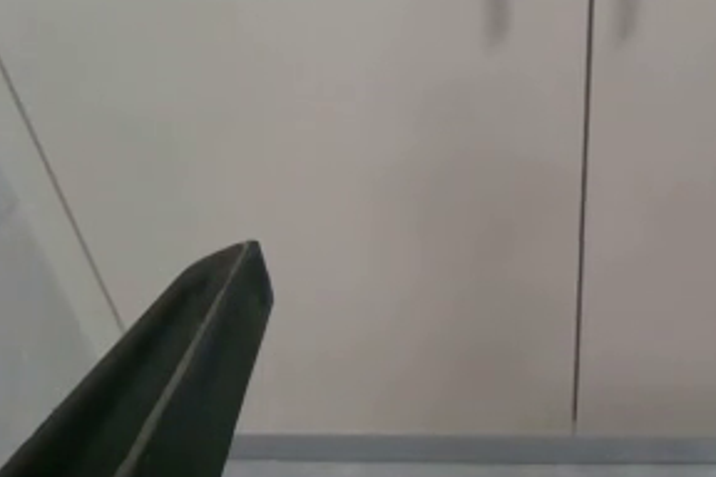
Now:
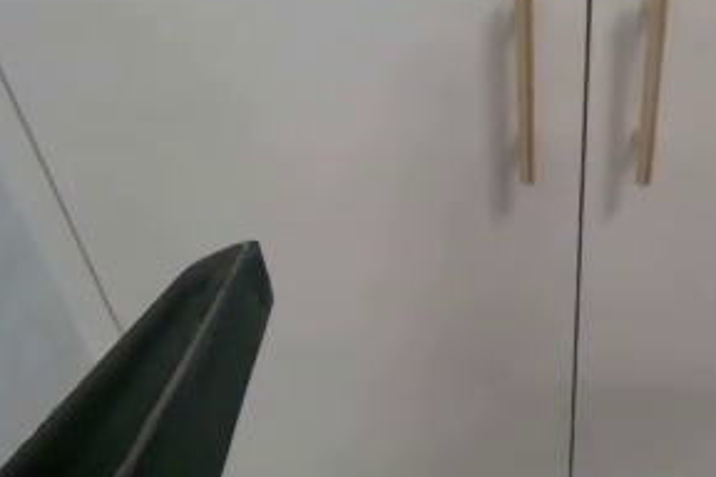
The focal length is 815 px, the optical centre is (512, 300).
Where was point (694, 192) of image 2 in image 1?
out of view
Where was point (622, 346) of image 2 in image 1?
[636, 215]
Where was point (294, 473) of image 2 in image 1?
[266, 380]
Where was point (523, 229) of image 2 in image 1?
[522, 59]
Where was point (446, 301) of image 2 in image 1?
[434, 157]
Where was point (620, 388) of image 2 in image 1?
[632, 270]
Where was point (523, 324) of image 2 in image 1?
[522, 186]
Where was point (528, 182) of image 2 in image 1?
out of view
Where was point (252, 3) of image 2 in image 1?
out of view
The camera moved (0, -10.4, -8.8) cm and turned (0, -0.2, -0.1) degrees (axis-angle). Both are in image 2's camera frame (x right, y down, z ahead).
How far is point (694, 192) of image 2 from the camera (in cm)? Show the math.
In image 1: out of view, so can't triangulate
Depth by eye ≈ 59.3 cm
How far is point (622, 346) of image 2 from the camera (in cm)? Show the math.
In image 1: (636, 215)
Lens distortion: small
Corrected for the turn = (636, 215) rotated by (0, 0.2, 0.1) degrees = (639, 215)
Disparity in y = 215 - 346 = -131 px
Pixels from centre = 215 - 300 = -85 px
Depth = (focal length * move down - pixels from centre * move ahead) / disparity = (815 * (-10.4) - (-85) * (-8.8)) / (-131) = (-8476 - 748) / (-131) = -9224 / (-131) = 70.4 cm
